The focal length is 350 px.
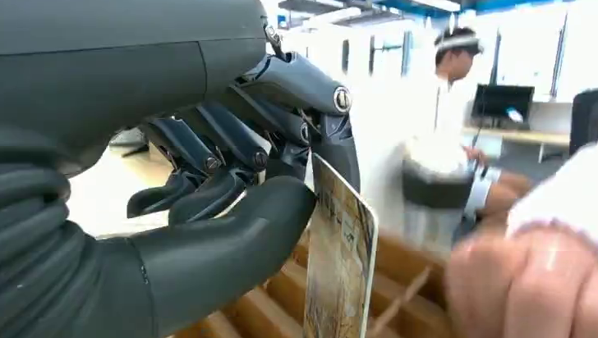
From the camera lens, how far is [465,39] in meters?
1.463

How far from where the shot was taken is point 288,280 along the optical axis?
0.237 meters

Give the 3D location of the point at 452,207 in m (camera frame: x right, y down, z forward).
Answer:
(0.167, 0.043, 0.374)

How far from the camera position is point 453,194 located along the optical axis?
0.370m

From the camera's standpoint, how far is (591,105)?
631 millimetres

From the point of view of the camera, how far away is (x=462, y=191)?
14.60 inches

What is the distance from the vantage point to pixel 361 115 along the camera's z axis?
0.417 meters

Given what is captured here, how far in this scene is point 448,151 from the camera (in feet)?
1.396

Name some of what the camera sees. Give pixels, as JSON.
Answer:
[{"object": "card", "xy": [338, 280]}]

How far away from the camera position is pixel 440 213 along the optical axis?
37.8 centimetres
